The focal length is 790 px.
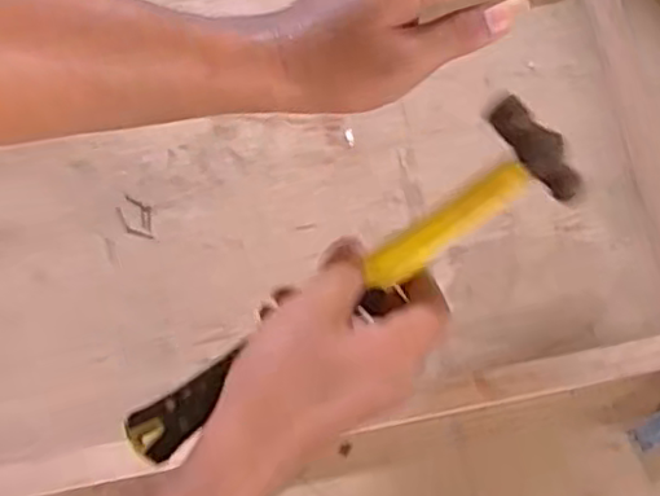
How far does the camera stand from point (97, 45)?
371 millimetres

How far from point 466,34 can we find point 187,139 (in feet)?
0.847

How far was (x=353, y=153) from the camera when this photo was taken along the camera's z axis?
1.866 feet

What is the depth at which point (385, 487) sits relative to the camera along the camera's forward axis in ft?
1.655

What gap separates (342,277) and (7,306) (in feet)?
0.910

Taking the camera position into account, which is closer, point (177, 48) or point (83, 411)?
point (177, 48)

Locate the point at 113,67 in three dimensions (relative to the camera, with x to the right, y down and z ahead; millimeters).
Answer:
(-98, -82, 378)

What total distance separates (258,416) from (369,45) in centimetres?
18.4

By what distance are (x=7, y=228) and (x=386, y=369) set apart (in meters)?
0.325

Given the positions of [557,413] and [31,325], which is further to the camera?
[31,325]

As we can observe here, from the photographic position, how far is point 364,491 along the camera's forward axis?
0.505 m

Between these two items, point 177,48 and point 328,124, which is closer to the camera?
point 177,48

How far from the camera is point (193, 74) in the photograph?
0.388m

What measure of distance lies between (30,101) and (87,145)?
21.8 centimetres

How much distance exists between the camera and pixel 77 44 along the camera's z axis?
1.206 feet

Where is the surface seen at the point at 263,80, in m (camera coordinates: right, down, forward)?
(-0.032, -0.081, 0.392)

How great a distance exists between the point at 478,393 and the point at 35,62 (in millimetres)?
313

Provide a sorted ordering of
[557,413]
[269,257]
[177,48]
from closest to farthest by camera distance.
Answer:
[177,48], [557,413], [269,257]

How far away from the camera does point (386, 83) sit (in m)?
0.389

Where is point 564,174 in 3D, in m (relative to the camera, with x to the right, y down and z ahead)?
(0.139, -0.044, 0.453)

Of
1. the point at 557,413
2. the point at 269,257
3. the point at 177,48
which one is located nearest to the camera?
the point at 177,48

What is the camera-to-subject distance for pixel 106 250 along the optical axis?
22.28 inches

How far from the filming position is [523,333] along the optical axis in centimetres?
52.3
